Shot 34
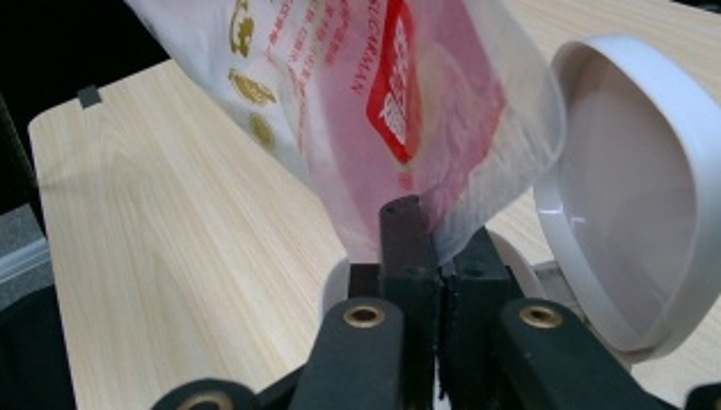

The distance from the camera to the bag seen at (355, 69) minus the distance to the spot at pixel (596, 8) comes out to -38 cm.
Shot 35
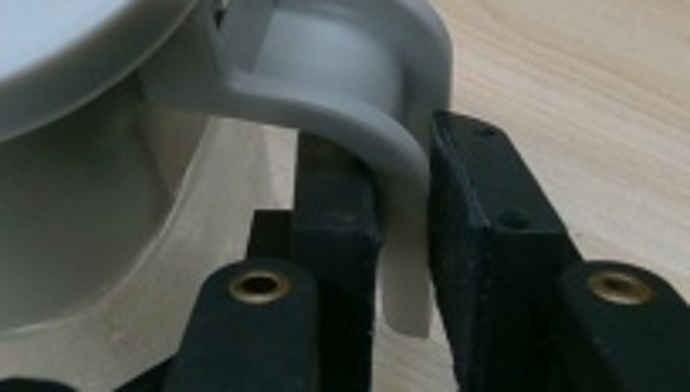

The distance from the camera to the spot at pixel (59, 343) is 16 cm.
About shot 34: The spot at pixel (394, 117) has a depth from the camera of 11 cm.
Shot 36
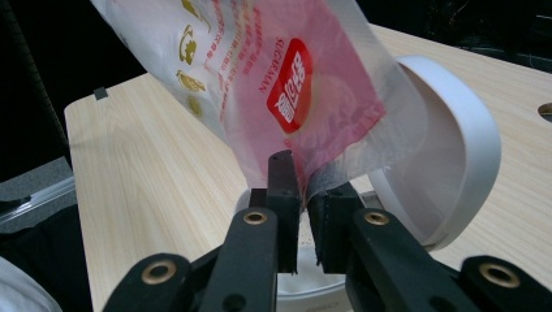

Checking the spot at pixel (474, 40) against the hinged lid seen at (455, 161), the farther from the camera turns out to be the spot at pixel (474, 40).
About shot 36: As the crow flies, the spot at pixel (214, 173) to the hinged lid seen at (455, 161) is 28 cm.
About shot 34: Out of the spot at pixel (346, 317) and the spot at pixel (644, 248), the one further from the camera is the spot at pixel (644, 248).
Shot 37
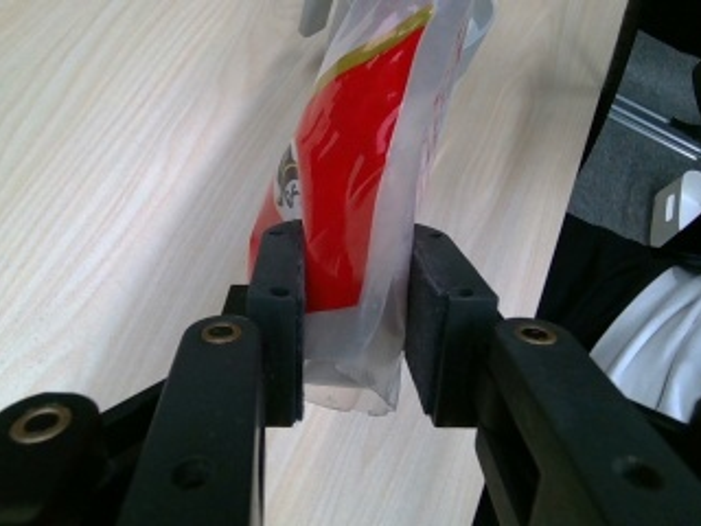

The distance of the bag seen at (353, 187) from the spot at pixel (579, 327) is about 38 cm.
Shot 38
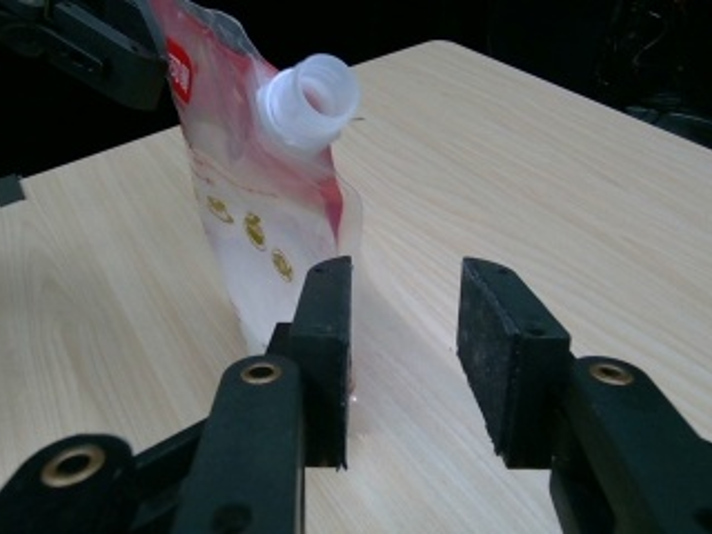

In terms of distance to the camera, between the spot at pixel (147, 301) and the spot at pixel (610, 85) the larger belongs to the spot at pixel (610, 85).
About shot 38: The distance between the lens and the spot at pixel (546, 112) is 49 cm.
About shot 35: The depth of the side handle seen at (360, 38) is 10 cm.
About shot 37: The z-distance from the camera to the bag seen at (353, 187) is 10 cm.
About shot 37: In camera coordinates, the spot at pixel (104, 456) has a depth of 6 cm.
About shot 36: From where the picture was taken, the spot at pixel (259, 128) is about 13 cm away.
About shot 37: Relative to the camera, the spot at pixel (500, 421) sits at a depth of 8 cm.
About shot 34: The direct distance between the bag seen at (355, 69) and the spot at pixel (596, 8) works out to 48 cm.
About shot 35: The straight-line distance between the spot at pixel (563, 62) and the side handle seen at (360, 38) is 12 cm.
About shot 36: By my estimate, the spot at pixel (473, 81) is 40 cm from the camera.
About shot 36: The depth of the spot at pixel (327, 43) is 8 cm.
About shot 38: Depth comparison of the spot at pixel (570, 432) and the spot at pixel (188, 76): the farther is the spot at pixel (188, 76).
